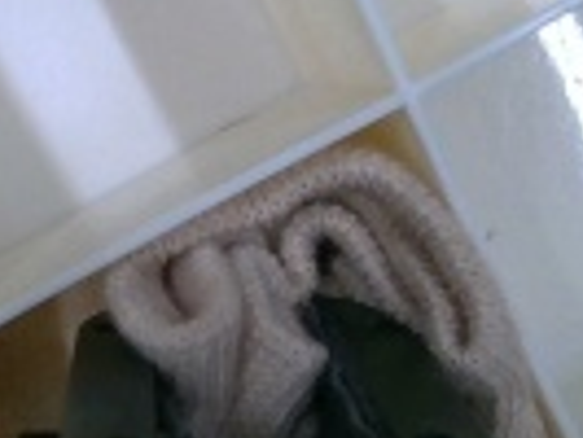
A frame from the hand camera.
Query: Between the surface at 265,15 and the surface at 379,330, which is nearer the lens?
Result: The surface at 379,330.
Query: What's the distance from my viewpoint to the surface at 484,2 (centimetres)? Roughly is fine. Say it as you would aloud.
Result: Fourteen centimetres.
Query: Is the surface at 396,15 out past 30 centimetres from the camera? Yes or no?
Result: No.
